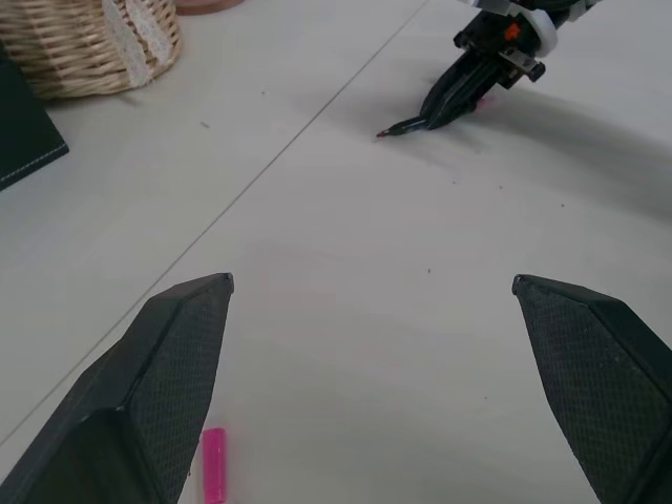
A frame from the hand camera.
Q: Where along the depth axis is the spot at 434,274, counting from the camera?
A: 28.7 centimeters
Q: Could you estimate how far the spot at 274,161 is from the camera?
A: 37.4 centimeters
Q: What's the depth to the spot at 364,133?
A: 39.0 centimeters
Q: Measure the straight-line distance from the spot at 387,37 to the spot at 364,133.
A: 20.7 centimeters
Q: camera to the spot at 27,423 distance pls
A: 23.9 centimeters
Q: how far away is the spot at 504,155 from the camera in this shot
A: 36.0 centimeters
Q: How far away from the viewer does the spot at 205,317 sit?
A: 8.5 centimeters
